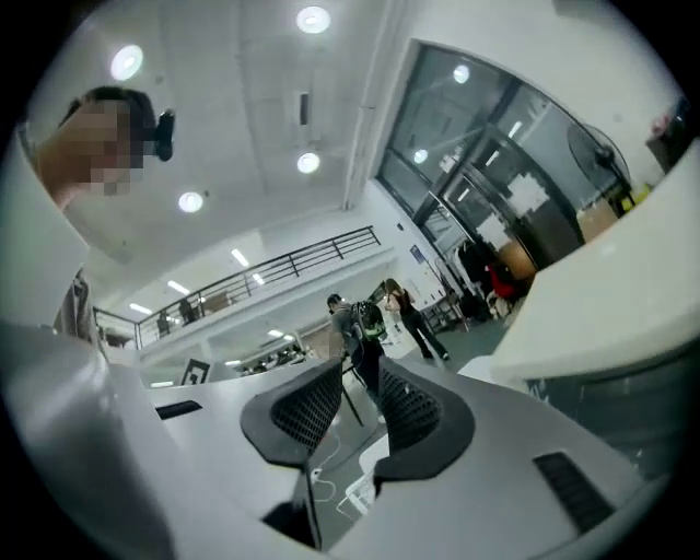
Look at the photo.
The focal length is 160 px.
The direct distance between the surface at column 257, row 144 and the surface at column 478, row 280 works out to 5.34 metres.
In this photo, of the surface at column 387, row 140 and the surface at column 480, row 156, the one closer to the camera is the surface at column 480, row 156.
The vector from the surface at column 327, row 222 to the surface at column 480, row 156 has a length of 4.19 metres.
